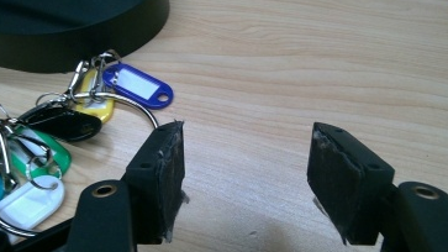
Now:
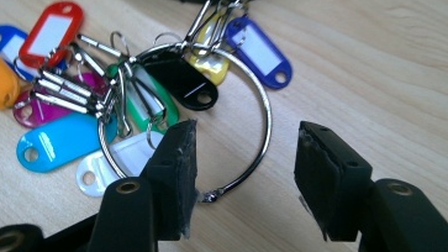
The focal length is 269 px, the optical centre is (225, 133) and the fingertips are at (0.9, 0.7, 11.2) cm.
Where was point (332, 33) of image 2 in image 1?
[201, 57]
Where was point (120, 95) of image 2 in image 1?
[1, 153]
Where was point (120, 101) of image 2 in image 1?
[2, 159]
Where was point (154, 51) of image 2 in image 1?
[37, 110]
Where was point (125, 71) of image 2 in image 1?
[6, 131]
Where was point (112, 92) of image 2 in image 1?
out of view
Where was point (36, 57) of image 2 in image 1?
out of view
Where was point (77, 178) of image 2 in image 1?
out of view
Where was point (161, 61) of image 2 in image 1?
[48, 118]
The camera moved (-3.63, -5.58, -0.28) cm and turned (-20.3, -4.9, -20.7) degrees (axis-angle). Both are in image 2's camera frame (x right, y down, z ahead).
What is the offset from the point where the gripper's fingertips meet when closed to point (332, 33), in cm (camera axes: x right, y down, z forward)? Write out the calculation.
In image 1: (201, 57)
Lens distortion: small
With the camera's turn undone = (201, 57) rotated by (20.3, 4.9, 20.7) degrees = (275, -61)
Disparity in y = -61 - 33 = -94 px
Pixels from centre = -61 - 133 = -194 px
Depth = (focal length * move down - pixels from centre * move ahead) / disparity = (269 * (-5.58) - (-194) * (-0.28)) / (-94) = (-1501.02 - 54.32) / (-94) = -1555.34 / (-94) = 16.5 cm
Right of the camera = (x - centre x) * depth / focal length = (332 - 225) * 16.5 / 269 = 6.6 cm
Down from the camera = (y - centre y) * depth / focal length = (33 - 133) * 16.5 / 269 = -6.1 cm
Offset = (right, down, depth) - fingertips = (6.6, -6.1, 16.5) - (0.9, 0.7, 11.2) = (5.7, -6.8, 5.3) cm
Would closing now pinch that exact spot? no
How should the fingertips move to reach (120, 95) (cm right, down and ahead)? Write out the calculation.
In image 1: (1, 153)
Lens distortion: small
With the camera's turn undone = (1, 153) rotated by (20.3, 4.9, 20.7) degrees = (44, -21)
Disparity in y = -21 - 95 = -116 px
Pixels from centre = -21 - 133 = -154 px
Depth = (focal length * move down - pixels from centre * move ahead) / disparity = (269 * (-5.58) - (-154) * (-0.28)) / (-116) = (-1501.02 - 43.12) / (-116) = -1544.14 / (-116) = 13.3 cm
Right of the camera = (x - centre x) * depth / focal length = (120 - 225) * 13.3 / 269 = -5.2 cm
Down from the camera = (y - centre y) * depth / focal length = (95 - 133) * 13.3 / 269 = -1.9 cm
Offset = (right, down, depth) - fingertips = (-5.2, -1.9, 13.3) - (0.9, 0.7, 11.2) = (-6.1, -2.6, 2.1) cm
Would closing now pinch that exact spot? no
